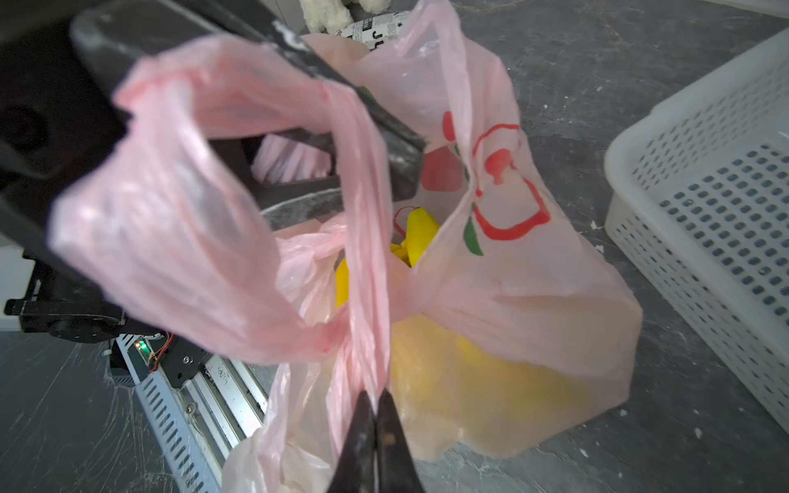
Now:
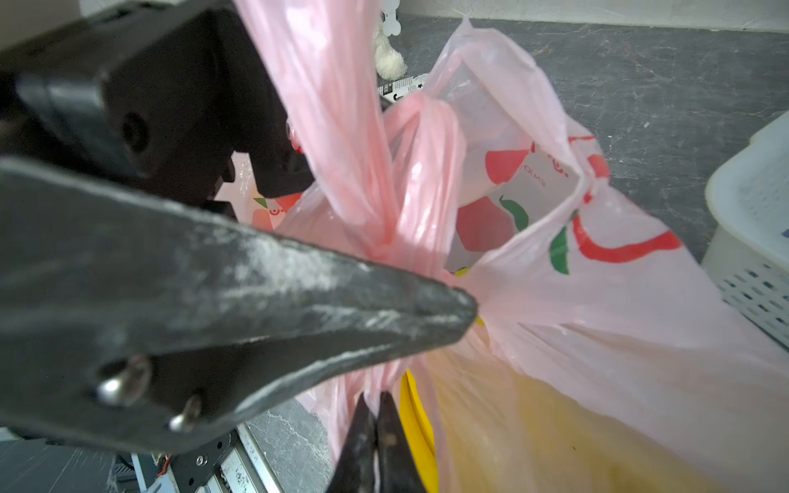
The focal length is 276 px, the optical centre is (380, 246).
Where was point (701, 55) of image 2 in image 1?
[663, 22]
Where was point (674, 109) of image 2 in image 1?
[626, 76]
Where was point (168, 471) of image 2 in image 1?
[158, 368]
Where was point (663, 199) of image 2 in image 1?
[596, 160]
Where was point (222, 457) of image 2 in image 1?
[206, 358]
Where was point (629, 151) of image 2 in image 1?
[579, 113]
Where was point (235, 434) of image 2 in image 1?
hidden
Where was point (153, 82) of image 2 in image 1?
moved
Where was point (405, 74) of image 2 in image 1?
[388, 8]
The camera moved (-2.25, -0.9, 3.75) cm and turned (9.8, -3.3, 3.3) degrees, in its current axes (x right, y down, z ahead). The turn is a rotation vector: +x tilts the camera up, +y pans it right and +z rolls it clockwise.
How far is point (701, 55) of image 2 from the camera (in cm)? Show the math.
Match in image 1: (663, 22)
Lens distortion: small, but non-square pixels can throw off triangulation
Depth ~ 33.5 cm
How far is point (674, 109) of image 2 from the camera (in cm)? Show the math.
Match in image 1: (626, 76)
Lens distortion: small, but non-square pixels can throw off triangulation
Depth ~ 31.4 cm
